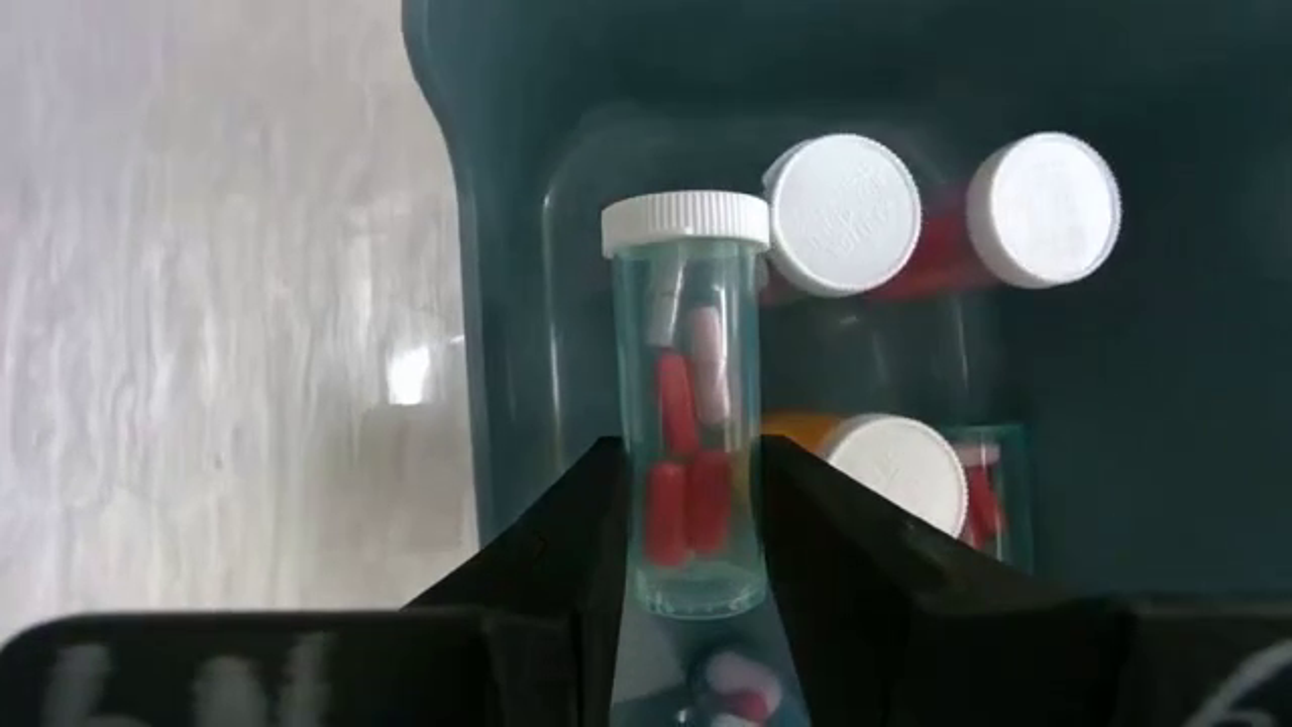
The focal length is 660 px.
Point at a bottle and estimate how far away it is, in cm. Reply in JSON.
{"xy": [683, 239], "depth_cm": 9.3}
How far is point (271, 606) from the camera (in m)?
0.154
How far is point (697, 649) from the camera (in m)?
0.165
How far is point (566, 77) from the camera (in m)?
0.130
